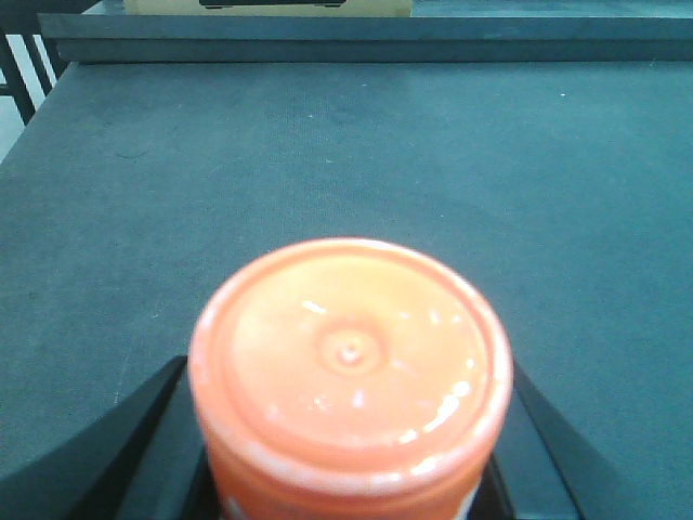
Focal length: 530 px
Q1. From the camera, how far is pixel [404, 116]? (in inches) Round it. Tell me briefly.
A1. Pixel [404, 116] appears at a camera distance of 31 inches.

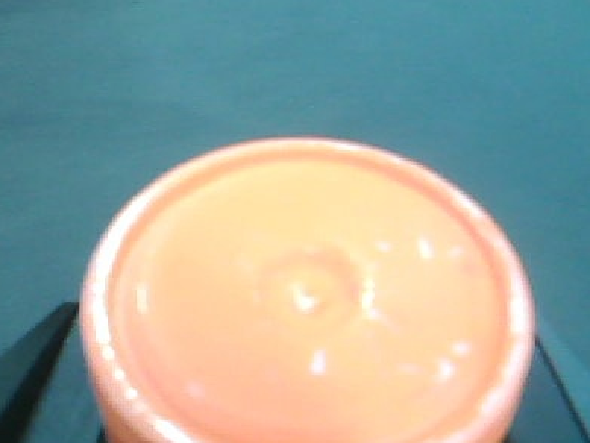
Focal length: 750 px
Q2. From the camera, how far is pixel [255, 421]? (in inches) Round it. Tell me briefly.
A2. Pixel [255, 421] appears at a camera distance of 3 inches.

